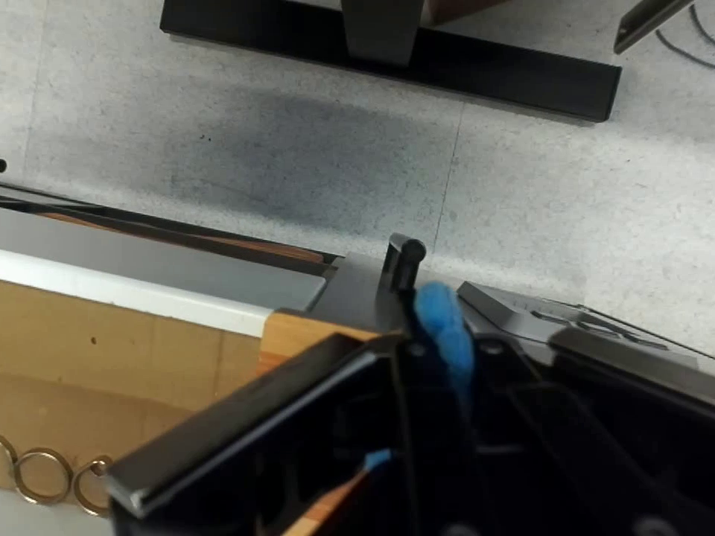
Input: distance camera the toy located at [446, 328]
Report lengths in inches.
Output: 5.5 in.
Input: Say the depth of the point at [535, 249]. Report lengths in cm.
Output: 77.4 cm.
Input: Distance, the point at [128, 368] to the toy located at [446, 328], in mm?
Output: 242 mm.
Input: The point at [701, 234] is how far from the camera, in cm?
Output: 75.5 cm.
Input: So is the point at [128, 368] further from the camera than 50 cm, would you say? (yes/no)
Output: No.
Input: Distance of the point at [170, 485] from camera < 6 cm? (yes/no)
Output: No.
